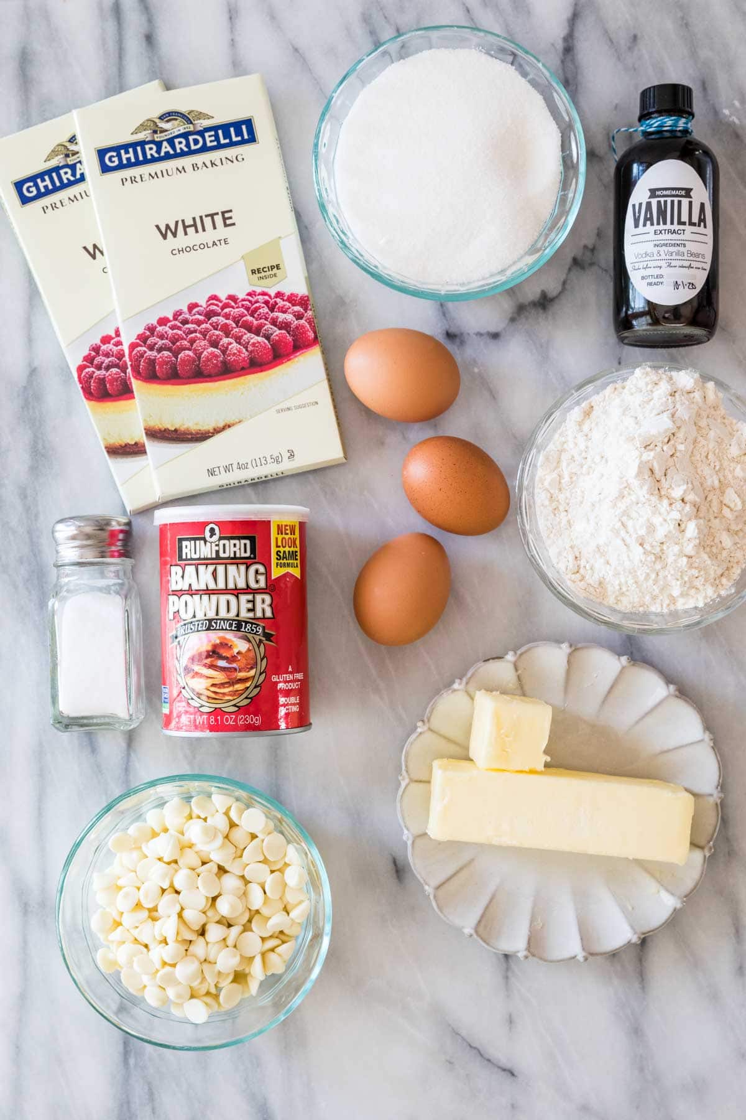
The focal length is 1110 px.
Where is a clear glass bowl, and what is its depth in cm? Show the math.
Position in the image: (526, 72)
Opposite edges: (320, 117), (582, 193)
Size in pixels = sqrt((582 - 320)**2 + (193 - 117)**2) = 273 px
Real size ~ 13.1 cm
Depth = focal length * real size / size in pixels = 1110 * 13.1 / 273 = 53.3 cm
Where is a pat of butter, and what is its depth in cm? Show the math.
Position in the image: (559, 812)
Opposite edges: (432, 799), (689, 823)
Size in pixels = sqrt((689 - 432)**2 + (823 - 799)**2) = 258 px
Real size ~ 11.9 cm
Depth = focal length * real size / size in pixels = 1110 * 11.9 / 258 = 51.2 cm
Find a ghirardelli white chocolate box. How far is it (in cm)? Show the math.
Position in the image: (211, 285)
Opposite edges: (166, 94), (250, 481)
Size in pixels = sqrt((250 - 166)**2 + (481 - 94)**2) = 396 px
Real size ~ 19.2 cm
Depth = focal length * real size / size in pixels = 1110 * 19.2 / 396 = 53.8 cm
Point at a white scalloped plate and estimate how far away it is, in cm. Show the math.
Position in the image: (586, 740)
Opposite edges: (501, 951), (628, 660)
Size in pixels = sqrt((628 - 501)**2 + (951 - 660)**2) = 318 px
Real size ~ 15.3 cm
Depth = focal length * real size / size in pixels = 1110 * 15.3 / 318 = 53.4 cm
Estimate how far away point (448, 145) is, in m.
0.51
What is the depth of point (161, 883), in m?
0.50
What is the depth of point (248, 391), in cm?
54.3
